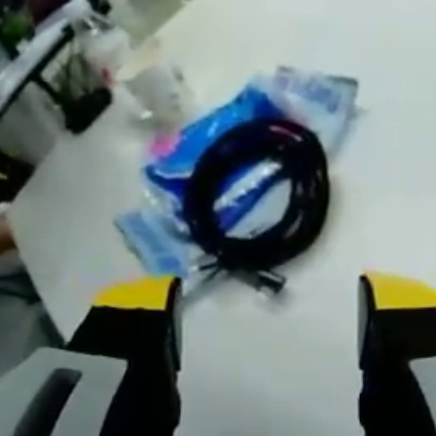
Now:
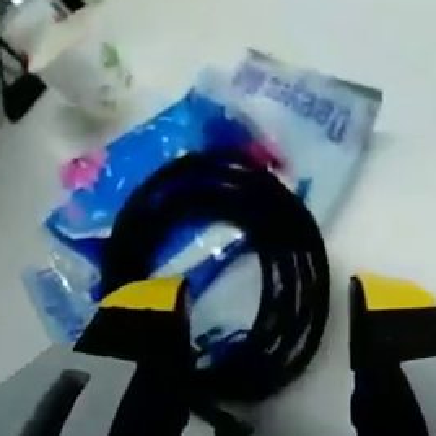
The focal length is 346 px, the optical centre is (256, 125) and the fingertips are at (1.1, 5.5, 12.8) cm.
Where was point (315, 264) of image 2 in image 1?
[322, 175]
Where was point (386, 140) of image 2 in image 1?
[366, 112]
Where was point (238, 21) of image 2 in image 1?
[269, 44]
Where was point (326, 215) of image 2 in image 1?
[328, 150]
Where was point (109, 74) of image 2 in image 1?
[178, 85]
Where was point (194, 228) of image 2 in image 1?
[247, 167]
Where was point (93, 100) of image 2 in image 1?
[165, 104]
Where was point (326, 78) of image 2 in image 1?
[326, 76]
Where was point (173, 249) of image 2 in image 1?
[231, 183]
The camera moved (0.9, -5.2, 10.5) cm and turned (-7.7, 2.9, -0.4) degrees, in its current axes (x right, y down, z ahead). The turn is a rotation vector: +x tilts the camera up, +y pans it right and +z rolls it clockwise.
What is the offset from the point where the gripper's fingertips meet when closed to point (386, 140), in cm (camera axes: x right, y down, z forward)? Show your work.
In image 1: (366, 112)
Lens distortion: small
With the camera's turn undone = (366, 112) rotated by (7.7, -2.9, 0.4) degrees = (349, 66)
Disparity in y = 66 - 140 = -74 px
Pixels from centre = 66 - 125 = -59 px
Depth = (focal length · move down - pixels from centre · move ahead) / disparity = (346 · (-5.2) - (-59) · 10.5) / (-74) = (-1799.2 - (-619.5)) / (-74) = -1179.7 / (-74) = 15.9 cm
Right of the camera ≈ 6.3 cm
Down from the camera ≈ 0.7 cm
From the fingertips = (right, down, depth) - fingertips = (6.3, 0.7, 15.9) - (1.1, 5.5, 12.8) = (5.2, -4.8, 3.1) cm
Between the fingers? no
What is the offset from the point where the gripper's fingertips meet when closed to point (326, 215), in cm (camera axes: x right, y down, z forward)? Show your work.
In image 1: (328, 150)
Lens distortion: small
With the camera's turn undone = (328, 150) rotated by (7.7, -2.9, 0.4) degrees = (310, 104)
Disparity in y = 104 - 215 = -111 px
Pixels from centre = 104 - 125 = -21 px
Depth = (focal length · move down - pixels from centre · move ahead) / disparity = (346 · (-5.2) - (-21) · 10.5) / (-111) = (-1799.2 - (-220.5)) / (-111) = -1578.7 / (-111) = 14.2 cm
Right of the camera ≈ 3.0 cm
Down from the camera ≈ 3.8 cm
From the fingertips = (right, down, depth) - fingertips = (3.0, 3.8, 14.2) - (1.1, 5.5, 12.8) = (1.9, -1.7, 1.4) cm
Between the fingers? maybe
